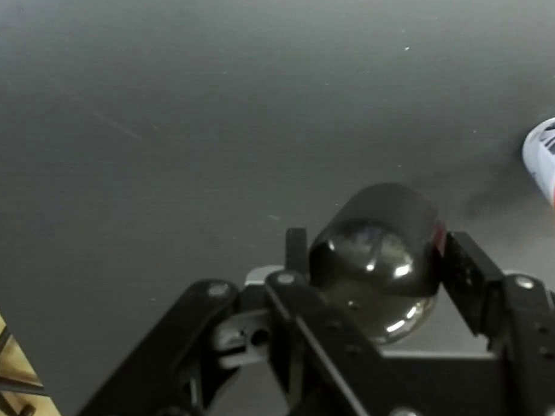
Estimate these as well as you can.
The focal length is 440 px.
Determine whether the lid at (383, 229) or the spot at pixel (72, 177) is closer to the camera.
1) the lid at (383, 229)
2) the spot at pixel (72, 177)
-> 1)
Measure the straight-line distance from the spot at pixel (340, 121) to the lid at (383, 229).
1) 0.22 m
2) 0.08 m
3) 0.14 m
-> 1)
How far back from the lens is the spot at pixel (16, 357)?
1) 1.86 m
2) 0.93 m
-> 1)
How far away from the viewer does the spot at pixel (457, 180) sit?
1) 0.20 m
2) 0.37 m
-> 2)
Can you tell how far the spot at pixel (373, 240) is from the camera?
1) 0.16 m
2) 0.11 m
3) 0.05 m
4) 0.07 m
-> 1)
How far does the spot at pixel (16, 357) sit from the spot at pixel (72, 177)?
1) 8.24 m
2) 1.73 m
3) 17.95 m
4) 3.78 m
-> 2)
